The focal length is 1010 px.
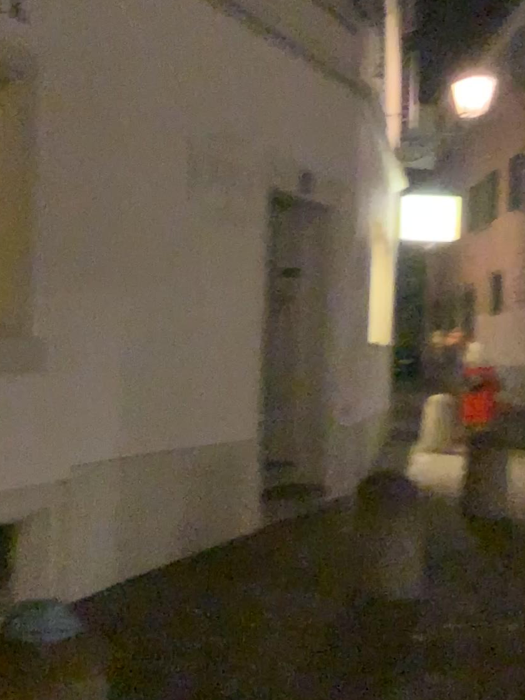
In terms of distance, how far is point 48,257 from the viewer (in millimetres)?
4835

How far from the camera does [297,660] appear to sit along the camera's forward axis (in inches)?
176

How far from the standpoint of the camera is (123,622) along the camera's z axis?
4.86 m

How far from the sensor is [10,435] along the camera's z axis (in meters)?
4.70

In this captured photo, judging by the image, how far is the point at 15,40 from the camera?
4.54 meters
